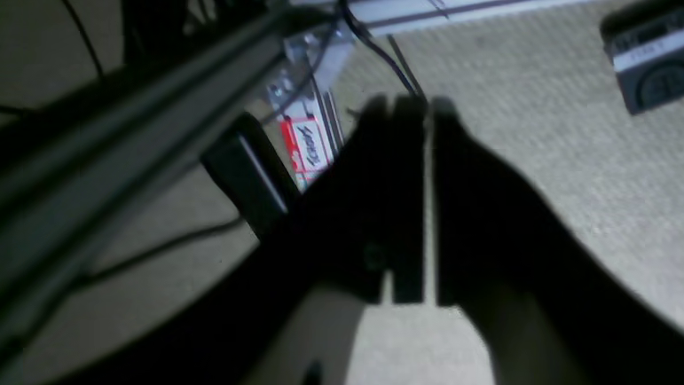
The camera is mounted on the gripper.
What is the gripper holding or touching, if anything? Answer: Nothing that can be seen
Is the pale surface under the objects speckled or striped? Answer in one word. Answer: Speckled
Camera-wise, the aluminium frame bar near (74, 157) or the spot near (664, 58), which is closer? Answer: aluminium frame bar
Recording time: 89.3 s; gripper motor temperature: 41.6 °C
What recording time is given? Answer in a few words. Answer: 89.3 s
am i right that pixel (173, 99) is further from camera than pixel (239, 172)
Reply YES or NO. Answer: NO
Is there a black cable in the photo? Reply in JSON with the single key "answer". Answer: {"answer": "yes"}
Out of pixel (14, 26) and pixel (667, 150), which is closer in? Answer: pixel (667, 150)
